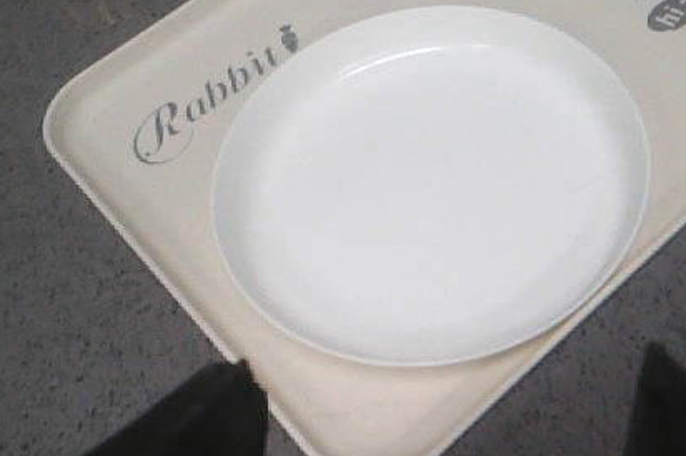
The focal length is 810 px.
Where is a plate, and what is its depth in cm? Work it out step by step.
Pixel: (432, 182)
Edges: (213, 186), (648, 186)
Span in pixels = 648 - 213 = 435 px
Physical span ≈ 18.1 cm
Depth = focal length · physical span / span in pixels = 810 · 18.1 / 435 = 33.7 cm
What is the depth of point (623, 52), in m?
0.385
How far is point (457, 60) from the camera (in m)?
0.386
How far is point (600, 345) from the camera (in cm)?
31.4
